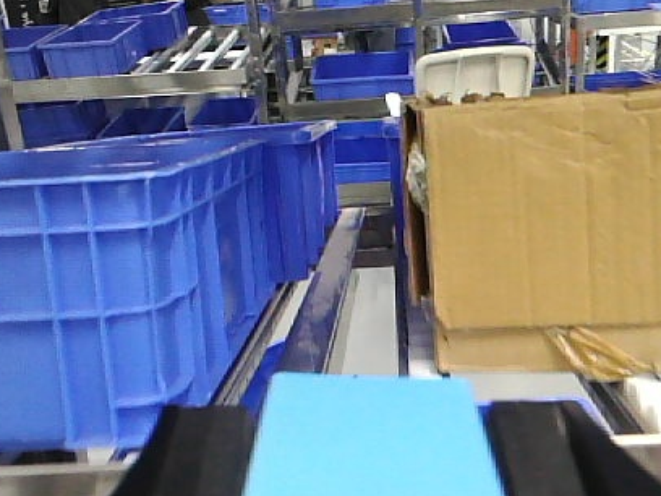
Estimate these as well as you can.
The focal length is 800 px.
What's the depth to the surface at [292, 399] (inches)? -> approximately 4.3 in
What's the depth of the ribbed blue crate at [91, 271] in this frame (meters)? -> approximately 0.443 m
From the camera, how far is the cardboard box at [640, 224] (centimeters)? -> approximately 50.5 cm
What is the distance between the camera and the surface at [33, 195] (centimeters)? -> approximately 43.1 cm
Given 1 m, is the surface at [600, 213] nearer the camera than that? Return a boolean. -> true
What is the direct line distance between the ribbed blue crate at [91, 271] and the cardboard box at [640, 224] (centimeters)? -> approximately 33.6 cm
